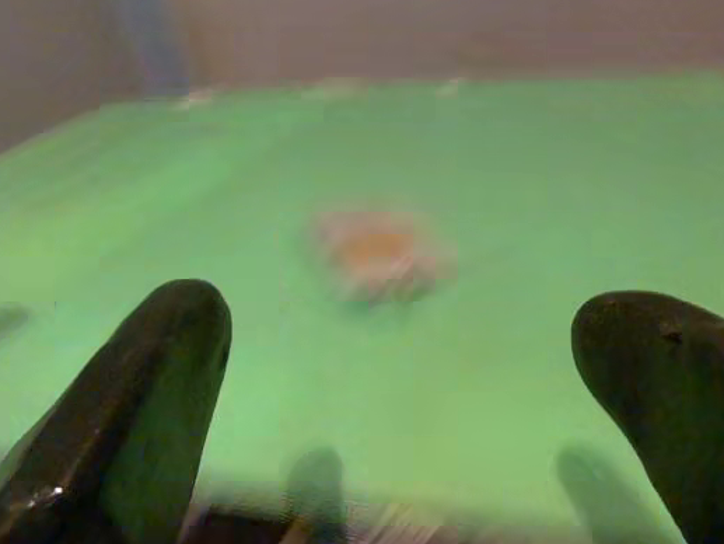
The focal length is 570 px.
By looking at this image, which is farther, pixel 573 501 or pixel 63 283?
pixel 63 283

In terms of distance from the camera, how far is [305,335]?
0.23 metres

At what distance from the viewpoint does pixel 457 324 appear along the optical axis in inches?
9.00

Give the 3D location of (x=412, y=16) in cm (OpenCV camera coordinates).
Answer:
(7.2, -37.0, 82.5)

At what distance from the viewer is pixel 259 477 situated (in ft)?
0.56

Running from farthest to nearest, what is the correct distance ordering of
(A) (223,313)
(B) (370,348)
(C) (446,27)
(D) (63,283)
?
(C) (446,27)
(D) (63,283)
(B) (370,348)
(A) (223,313)

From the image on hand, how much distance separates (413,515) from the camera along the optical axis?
0.16 m

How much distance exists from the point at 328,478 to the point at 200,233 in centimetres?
18.9

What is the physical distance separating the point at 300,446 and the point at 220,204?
21.4 cm

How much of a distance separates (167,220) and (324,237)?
0.350 ft

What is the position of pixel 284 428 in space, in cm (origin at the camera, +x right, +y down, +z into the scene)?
(-2.6, 5.2, 18.8)

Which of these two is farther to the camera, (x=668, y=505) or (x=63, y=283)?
(x=63, y=283)

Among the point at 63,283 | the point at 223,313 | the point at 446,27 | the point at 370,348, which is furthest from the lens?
the point at 446,27

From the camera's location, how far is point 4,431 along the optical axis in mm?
196

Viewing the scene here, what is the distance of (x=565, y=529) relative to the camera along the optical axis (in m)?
0.15

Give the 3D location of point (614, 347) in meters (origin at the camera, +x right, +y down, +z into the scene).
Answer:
(0.040, 0.012, 0.090)

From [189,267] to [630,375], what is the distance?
0.24 m

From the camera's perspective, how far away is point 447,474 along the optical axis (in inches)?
6.62

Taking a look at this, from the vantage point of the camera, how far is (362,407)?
0.19 meters

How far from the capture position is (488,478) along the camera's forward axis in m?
0.17

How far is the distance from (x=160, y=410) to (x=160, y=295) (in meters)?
0.02

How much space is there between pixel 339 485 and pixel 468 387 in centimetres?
5.8

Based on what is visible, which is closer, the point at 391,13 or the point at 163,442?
the point at 163,442
